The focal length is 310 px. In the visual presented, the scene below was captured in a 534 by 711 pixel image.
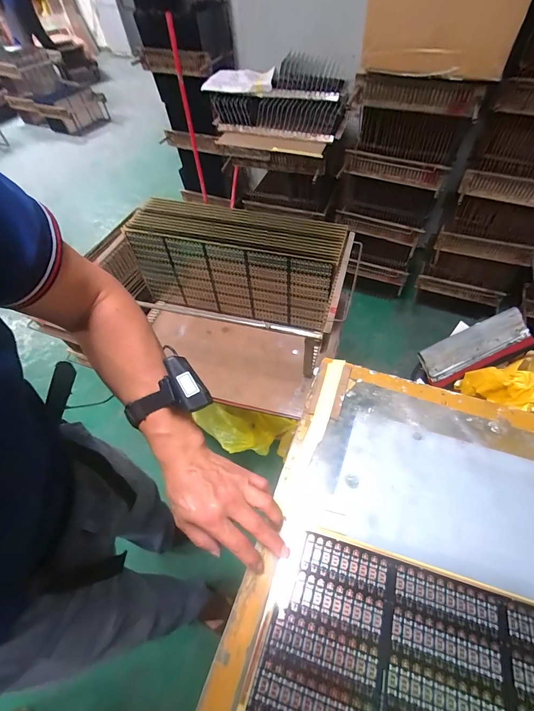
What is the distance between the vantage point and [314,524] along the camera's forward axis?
1.215ft

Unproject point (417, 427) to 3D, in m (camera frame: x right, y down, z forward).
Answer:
(0.228, 0.111, 0.434)

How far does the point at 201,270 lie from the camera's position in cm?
96.1

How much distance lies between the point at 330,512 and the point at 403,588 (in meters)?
0.11

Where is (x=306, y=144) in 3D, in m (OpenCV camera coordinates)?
(0.169, -0.844, 1.288)

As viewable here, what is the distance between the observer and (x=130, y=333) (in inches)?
14.98

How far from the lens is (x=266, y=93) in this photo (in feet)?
4.11

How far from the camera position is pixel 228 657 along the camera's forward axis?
304 millimetres

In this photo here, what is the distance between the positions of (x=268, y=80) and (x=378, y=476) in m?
1.50

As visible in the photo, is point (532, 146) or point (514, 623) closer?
point (514, 623)

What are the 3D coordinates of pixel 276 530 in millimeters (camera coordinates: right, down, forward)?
(14, 212, 356)

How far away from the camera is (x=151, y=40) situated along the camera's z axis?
1594 mm

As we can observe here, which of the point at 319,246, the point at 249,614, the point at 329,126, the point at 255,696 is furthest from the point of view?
the point at 329,126

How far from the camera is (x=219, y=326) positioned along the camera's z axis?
103.9cm

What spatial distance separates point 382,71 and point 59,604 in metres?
1.49

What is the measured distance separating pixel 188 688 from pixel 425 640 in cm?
109.4

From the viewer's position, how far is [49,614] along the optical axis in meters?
0.42

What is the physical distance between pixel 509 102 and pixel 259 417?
1365 millimetres

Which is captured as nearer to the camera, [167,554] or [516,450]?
[516,450]

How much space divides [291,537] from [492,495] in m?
0.27

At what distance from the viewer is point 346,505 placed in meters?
0.38

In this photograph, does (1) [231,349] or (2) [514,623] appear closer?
(2) [514,623]

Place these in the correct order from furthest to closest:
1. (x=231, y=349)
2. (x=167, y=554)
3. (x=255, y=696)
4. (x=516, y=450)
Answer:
1. (x=167, y=554)
2. (x=231, y=349)
3. (x=516, y=450)
4. (x=255, y=696)
